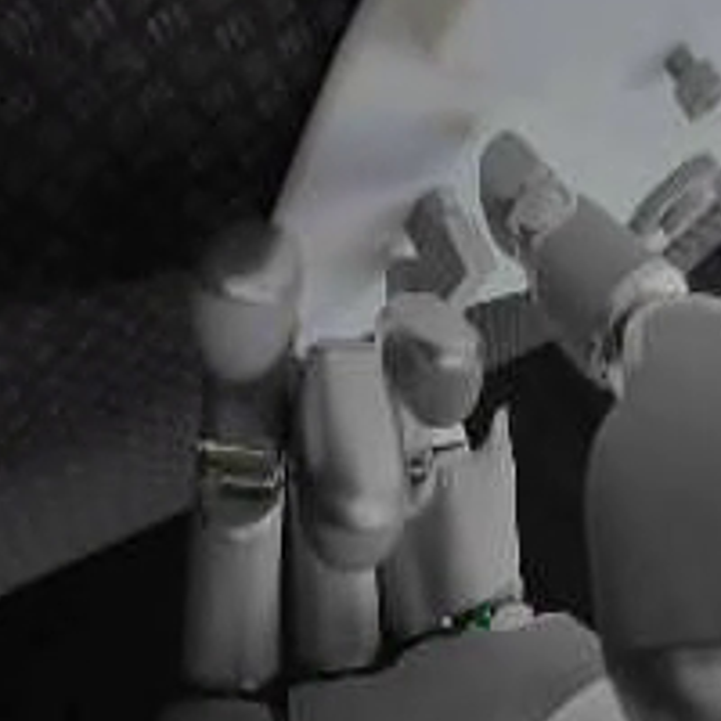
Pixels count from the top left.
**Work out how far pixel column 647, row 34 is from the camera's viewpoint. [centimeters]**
8.6 cm

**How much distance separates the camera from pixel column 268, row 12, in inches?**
3.0 in

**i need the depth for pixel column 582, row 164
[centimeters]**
15.8 cm

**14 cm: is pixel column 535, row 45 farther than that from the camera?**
nope

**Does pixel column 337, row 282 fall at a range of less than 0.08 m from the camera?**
nope

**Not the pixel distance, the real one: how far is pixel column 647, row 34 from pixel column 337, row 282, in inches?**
4.1 in

